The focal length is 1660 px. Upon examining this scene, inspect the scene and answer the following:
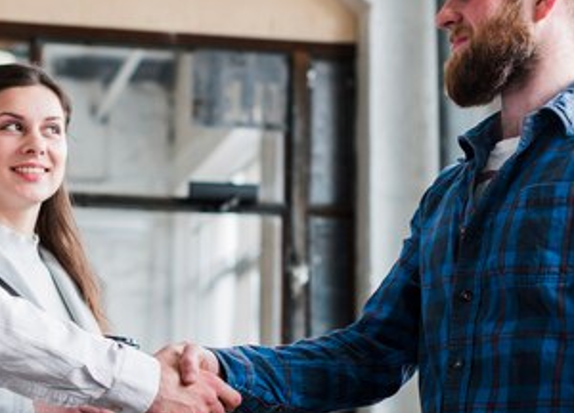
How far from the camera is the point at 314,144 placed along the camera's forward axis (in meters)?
5.89

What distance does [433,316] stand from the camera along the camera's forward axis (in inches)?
85.3

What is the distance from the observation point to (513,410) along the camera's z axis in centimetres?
200

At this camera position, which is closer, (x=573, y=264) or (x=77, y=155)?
(x=573, y=264)

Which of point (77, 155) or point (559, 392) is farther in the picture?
point (77, 155)

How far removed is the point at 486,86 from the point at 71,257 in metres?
0.77

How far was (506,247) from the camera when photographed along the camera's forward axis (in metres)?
2.06

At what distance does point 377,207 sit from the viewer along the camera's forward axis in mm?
5736

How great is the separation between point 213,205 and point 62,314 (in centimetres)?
319

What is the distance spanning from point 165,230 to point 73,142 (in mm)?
435

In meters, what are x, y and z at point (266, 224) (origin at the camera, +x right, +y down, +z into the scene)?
(-0.07, 0.06, 5.81)

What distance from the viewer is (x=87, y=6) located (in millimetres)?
5656

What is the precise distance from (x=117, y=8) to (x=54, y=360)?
369cm

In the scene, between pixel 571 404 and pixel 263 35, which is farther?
pixel 263 35

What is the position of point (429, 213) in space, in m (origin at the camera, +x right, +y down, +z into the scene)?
(0.20, 0.01, 2.35)

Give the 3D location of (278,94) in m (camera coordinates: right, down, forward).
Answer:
(-0.03, -0.39, 5.85)

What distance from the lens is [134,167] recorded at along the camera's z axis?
5708 mm

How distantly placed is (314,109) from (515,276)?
389 centimetres

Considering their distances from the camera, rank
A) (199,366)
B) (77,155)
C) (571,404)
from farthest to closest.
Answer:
(77,155)
(199,366)
(571,404)

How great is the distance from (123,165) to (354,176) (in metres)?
0.83

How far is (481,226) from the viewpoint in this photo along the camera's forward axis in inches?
83.9

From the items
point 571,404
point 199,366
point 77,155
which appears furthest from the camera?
point 77,155

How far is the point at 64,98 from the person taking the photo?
2818 mm
